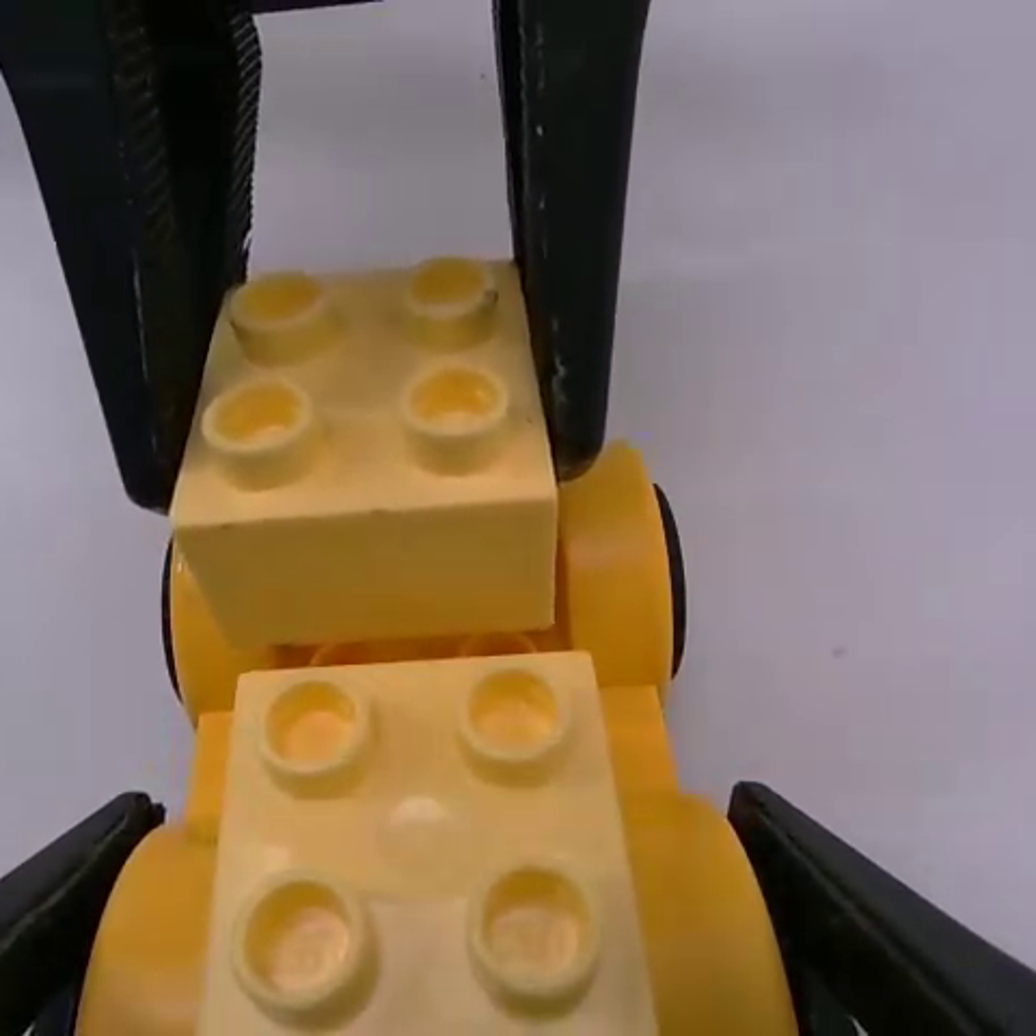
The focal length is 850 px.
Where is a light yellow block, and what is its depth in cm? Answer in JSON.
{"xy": [365, 497], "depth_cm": 7.2}
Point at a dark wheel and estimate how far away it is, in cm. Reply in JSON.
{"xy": [668, 519], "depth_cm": 10.5}
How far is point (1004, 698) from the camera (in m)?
0.112
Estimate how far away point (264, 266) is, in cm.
18.8
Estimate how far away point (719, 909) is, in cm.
6.9
